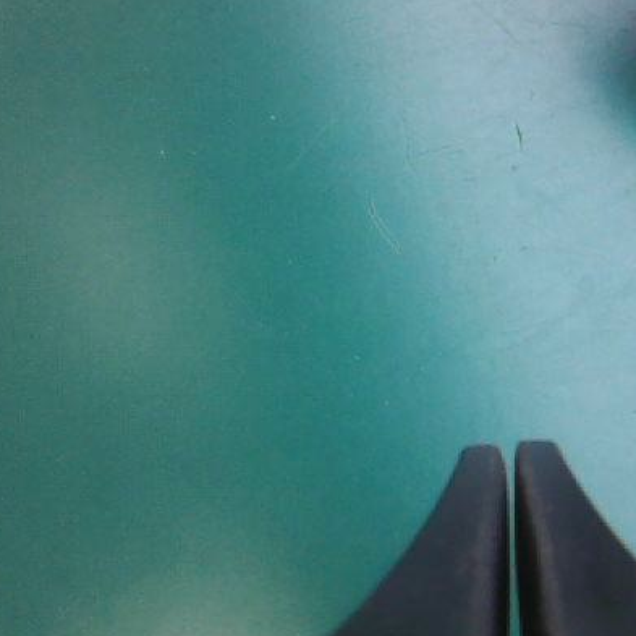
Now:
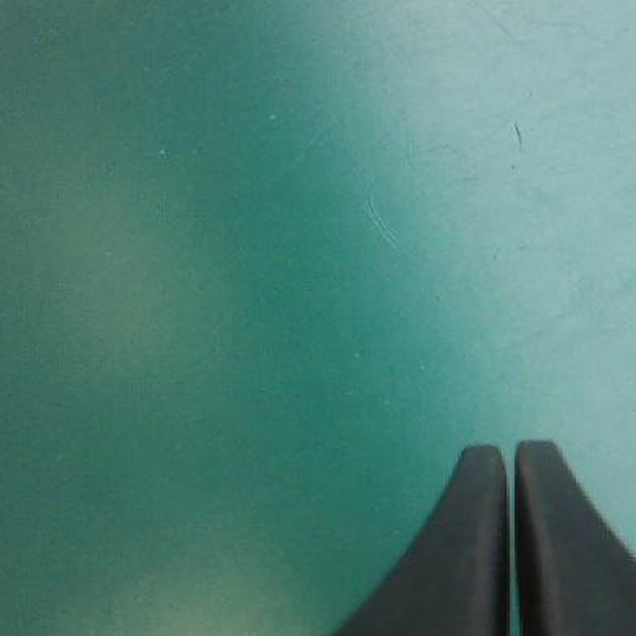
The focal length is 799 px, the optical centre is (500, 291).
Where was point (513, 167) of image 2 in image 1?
[514, 167]
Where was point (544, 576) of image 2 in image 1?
on the gripper
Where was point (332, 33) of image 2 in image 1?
[332, 32]
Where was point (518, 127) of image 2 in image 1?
[519, 127]
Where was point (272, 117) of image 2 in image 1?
[272, 117]
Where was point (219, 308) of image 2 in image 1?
[219, 309]
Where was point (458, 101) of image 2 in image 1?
[459, 101]
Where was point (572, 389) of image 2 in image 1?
[572, 390]
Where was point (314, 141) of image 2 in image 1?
[314, 141]
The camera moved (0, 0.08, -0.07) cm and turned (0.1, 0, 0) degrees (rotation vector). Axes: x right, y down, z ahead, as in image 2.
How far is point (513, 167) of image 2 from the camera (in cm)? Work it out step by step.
Match in image 1: (514, 167)
Lens distortion: small
Without the rotation = (514, 167) rotated by (-0.1, 0, 0) degrees = (514, 168)
Shift in x = 514 − 513 = 1 px, too small to triangulate
Depth ≈ 25.7 cm
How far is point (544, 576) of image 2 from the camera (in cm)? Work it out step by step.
Match in image 1: it moves with the camera, so can't triangulate
Depth ≈ 8.1 cm
